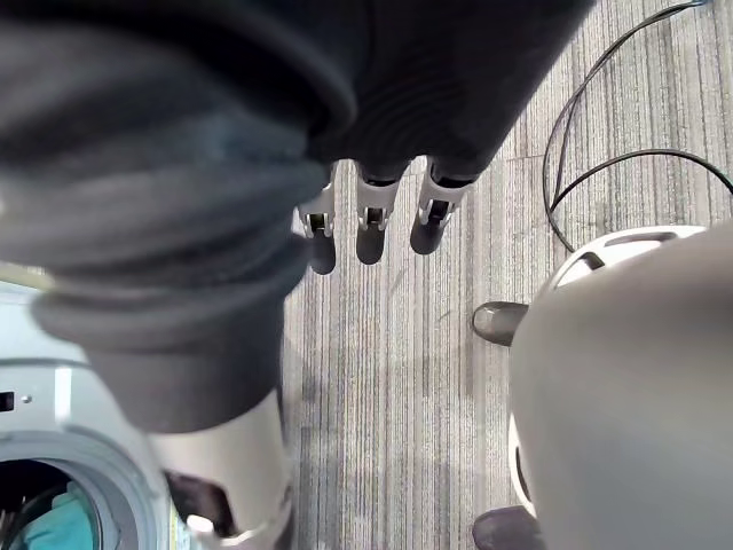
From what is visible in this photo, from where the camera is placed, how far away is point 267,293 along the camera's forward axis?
0.055m

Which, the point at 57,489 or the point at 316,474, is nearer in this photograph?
the point at 57,489

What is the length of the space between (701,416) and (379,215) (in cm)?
12.9

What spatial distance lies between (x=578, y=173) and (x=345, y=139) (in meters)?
0.642

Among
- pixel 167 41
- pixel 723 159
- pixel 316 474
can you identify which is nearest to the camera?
pixel 167 41

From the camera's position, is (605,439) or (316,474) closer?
(605,439)

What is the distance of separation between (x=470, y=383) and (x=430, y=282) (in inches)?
7.33

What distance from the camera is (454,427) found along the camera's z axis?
59.2cm

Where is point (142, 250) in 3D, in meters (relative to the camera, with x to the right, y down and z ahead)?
(-0.026, -0.005, 0.042)

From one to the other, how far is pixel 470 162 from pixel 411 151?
26 millimetres

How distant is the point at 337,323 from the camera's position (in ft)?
2.247

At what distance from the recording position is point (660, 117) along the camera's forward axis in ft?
1.754

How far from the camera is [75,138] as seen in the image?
3.4 cm

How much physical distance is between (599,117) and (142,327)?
72.8 centimetres

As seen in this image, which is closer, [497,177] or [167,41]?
[167,41]

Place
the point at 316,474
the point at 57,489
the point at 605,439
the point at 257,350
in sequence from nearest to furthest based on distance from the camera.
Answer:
the point at 257,350
the point at 605,439
the point at 57,489
the point at 316,474

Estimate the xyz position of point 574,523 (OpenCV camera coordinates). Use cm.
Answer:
(8.4, 9.0, 13.3)

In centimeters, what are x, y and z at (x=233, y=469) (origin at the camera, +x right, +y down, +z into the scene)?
(-2.2, 3.1, 6.1)

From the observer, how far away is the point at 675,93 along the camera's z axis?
52.9 cm

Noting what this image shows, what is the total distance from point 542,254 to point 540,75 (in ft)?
1.882

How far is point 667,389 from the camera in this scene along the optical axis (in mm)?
107

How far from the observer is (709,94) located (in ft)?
1.682

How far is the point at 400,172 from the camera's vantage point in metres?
0.129
